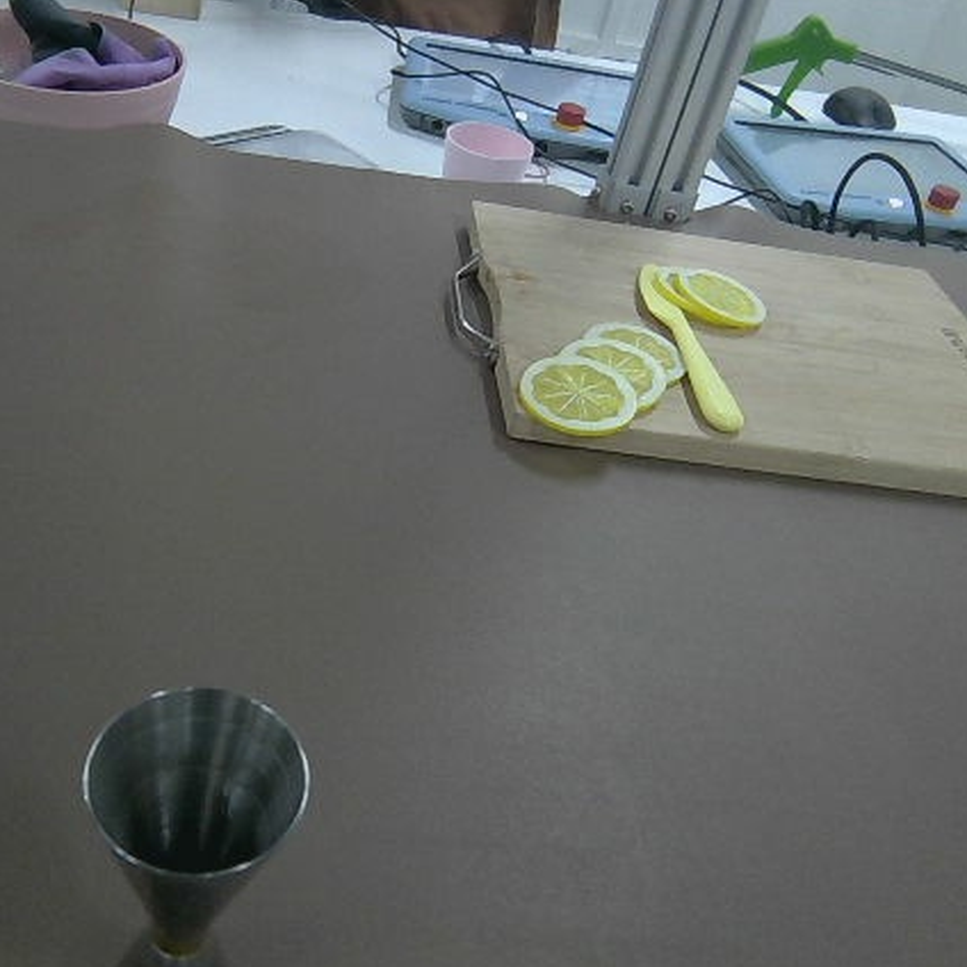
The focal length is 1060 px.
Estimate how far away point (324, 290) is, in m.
0.619
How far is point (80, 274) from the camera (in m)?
0.589
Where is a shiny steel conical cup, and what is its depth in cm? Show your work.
Pixel: (194, 785)
Edges: (114, 853), (304, 758)
Size in the image = √((304 - 114)² + (853 - 758)²) = 212 px
Actual size ≈ 5.1 cm
Distance from the camera = focal length × actual size / size in the image = 1060 × 5.1 / 212 = 25.5 cm
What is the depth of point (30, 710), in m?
0.369
